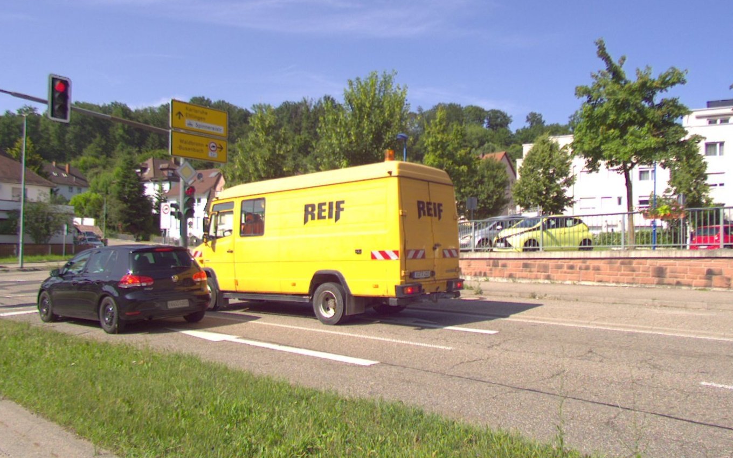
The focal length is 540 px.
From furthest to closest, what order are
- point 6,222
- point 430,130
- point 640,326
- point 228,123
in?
point 6,222 > point 430,130 > point 228,123 > point 640,326

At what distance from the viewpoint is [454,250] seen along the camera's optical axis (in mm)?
9884

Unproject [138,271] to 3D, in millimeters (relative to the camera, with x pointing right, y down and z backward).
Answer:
(-3706, 675, -8800)

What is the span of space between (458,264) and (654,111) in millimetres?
9566

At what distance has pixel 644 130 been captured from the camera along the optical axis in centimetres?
1497

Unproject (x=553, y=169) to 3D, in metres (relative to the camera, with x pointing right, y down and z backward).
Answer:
(13.80, -4.26, -39.40)

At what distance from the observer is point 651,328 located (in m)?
8.52

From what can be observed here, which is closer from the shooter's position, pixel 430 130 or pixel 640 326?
pixel 640 326

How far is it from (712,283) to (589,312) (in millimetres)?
4941

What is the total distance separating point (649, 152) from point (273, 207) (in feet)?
35.3

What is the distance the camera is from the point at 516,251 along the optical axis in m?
16.2

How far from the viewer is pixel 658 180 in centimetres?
5214

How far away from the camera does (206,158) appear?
19.8 m

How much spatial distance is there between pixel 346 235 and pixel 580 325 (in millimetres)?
4245

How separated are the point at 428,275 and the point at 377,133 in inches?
525

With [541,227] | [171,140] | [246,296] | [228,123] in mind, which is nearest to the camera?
[246,296]

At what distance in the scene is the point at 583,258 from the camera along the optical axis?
15.0 m

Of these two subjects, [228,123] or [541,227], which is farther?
[228,123]

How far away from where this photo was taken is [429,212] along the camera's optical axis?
936cm

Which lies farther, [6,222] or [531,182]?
[6,222]

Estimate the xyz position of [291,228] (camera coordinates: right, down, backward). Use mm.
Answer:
(-1412, -8, -10223)

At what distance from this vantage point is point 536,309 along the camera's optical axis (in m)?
10.9

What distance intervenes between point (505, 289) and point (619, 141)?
548 centimetres
